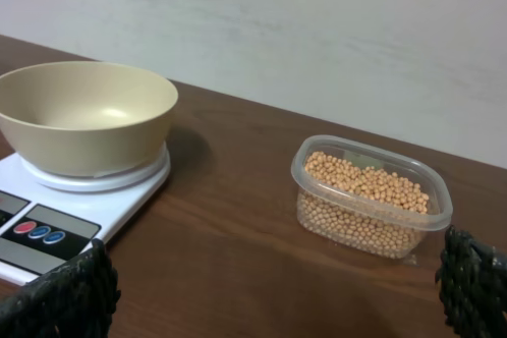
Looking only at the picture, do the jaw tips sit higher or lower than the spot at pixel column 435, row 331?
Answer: higher
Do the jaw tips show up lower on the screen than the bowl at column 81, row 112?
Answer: yes
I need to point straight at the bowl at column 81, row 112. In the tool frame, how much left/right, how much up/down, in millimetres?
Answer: left by 225 mm, down by 47 mm
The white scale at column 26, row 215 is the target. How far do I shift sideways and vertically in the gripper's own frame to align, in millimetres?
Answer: left by 211 mm, down by 96 mm
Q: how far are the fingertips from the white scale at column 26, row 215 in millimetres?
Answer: approximately 283 mm
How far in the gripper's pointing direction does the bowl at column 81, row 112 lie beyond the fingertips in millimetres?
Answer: approximately 301 mm
